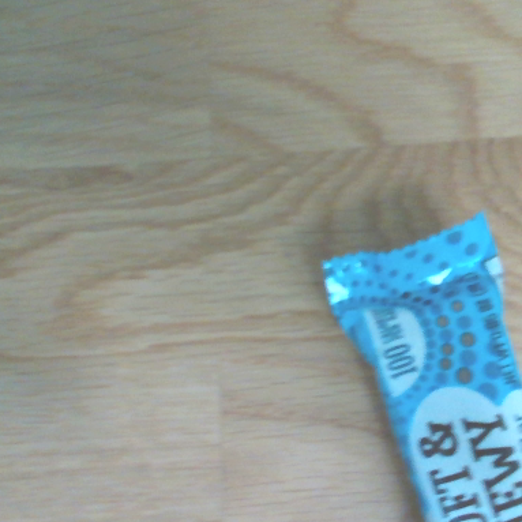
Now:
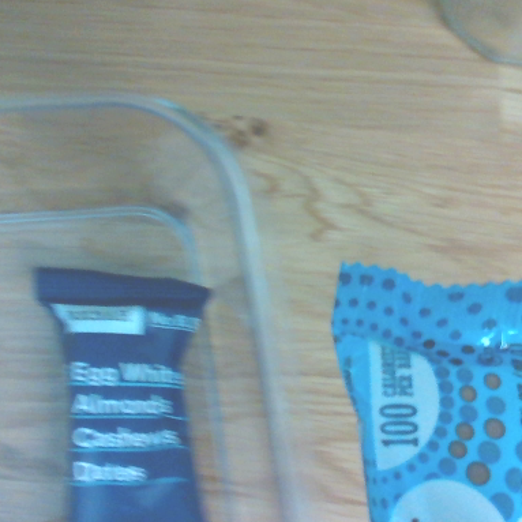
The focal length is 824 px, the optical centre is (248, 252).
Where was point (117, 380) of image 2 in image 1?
out of view
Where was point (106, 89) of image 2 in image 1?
out of view
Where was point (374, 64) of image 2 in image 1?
out of view
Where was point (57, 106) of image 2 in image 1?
out of view
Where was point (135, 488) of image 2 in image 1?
out of view
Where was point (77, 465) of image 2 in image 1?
out of view
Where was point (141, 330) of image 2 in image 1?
out of view
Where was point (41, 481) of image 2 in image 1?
out of view
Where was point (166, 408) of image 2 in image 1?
out of view
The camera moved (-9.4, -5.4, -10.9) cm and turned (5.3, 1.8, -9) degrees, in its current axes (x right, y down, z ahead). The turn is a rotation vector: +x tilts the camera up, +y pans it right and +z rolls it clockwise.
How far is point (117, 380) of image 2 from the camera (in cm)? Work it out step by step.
Match in image 1: out of view, so can't triangulate
Depth by eye ≈ 31.0 cm
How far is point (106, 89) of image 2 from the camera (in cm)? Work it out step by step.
Match in image 1: out of view, so can't triangulate
Depth by eye ≈ 36.7 cm
